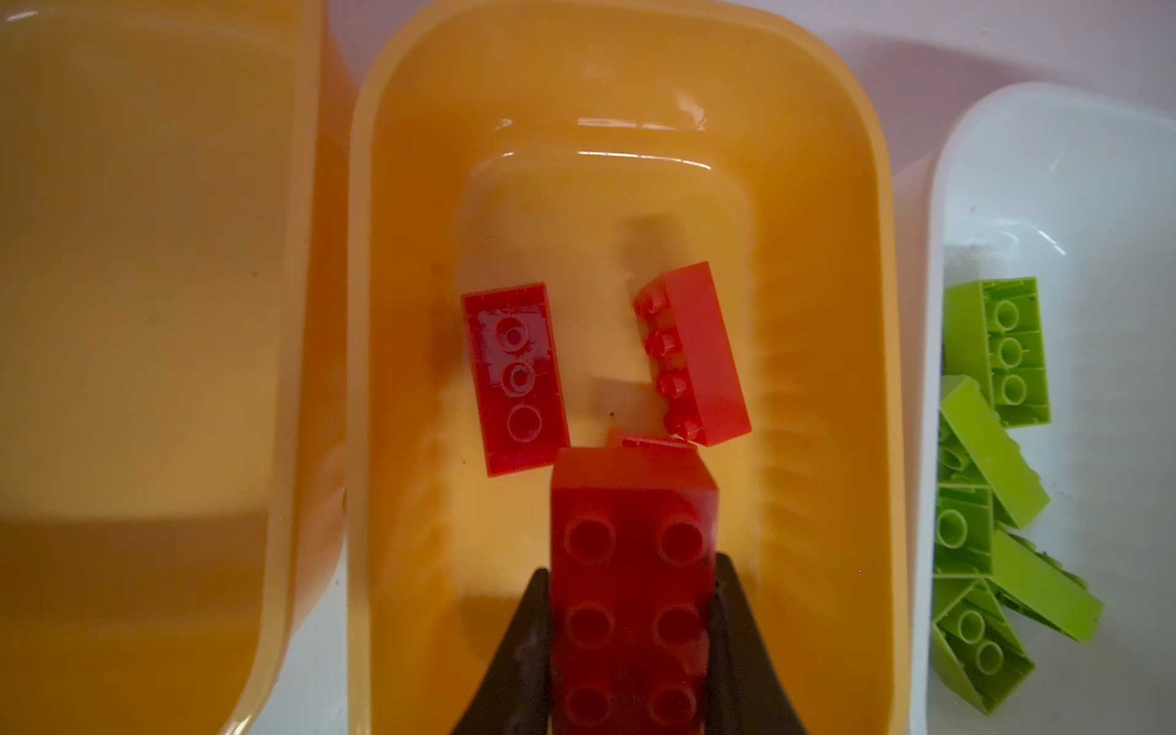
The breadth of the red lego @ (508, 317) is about 0.031 m.
